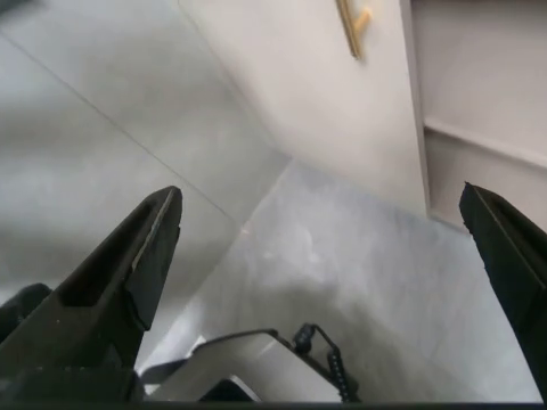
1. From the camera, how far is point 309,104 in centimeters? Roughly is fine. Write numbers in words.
Sixty-two centimetres
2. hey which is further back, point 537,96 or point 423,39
Point 423,39
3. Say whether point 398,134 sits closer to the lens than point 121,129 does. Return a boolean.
True
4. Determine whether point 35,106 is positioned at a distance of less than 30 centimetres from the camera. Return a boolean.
False
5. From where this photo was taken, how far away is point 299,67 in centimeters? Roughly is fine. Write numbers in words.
Fifty-four centimetres
